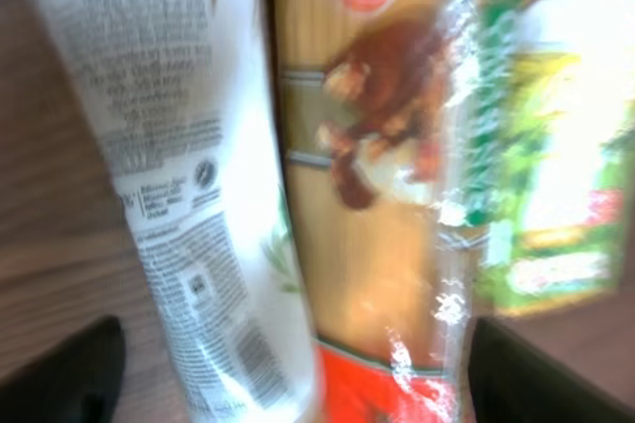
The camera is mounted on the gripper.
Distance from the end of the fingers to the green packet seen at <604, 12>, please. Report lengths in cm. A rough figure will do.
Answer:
About 14 centimetres
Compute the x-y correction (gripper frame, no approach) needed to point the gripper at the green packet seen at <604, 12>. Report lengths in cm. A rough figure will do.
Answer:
10 centimetres to the right and 6 centimetres up
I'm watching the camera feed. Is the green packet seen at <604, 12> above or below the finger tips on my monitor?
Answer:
Above
